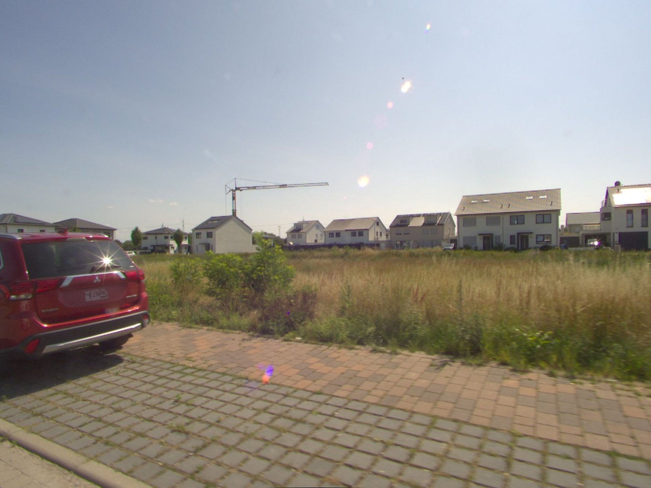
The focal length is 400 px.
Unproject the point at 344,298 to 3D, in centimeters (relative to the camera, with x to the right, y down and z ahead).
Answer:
(37, 101, 769)

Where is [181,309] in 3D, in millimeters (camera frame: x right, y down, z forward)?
(-2926, 1288, 8005)

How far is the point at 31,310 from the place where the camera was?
4.13 metres

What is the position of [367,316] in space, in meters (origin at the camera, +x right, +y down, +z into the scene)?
(0.64, 1.07, 6.11)

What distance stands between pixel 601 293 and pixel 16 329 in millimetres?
6792

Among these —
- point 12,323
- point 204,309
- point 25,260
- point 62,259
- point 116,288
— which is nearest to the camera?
point 12,323

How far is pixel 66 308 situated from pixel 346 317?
4.03 metres

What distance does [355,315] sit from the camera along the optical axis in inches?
254

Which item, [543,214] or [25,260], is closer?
[25,260]

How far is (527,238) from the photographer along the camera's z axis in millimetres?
59954

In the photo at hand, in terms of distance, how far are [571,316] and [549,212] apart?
61.0 metres

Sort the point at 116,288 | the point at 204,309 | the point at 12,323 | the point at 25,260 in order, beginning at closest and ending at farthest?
the point at 12,323 → the point at 25,260 → the point at 116,288 → the point at 204,309

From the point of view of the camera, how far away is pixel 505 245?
2395 inches

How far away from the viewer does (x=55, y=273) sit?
500 centimetres

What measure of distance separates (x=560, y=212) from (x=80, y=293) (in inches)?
2544

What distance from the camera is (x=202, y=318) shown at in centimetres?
733

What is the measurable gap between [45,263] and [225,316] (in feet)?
10.1

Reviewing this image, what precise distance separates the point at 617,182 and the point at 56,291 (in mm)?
72737

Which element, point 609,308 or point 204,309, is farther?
point 204,309

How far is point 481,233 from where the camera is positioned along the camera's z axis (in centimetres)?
6293

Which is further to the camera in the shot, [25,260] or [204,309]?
[204,309]

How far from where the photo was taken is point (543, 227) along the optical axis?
58.9 m

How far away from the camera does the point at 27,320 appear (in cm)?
408
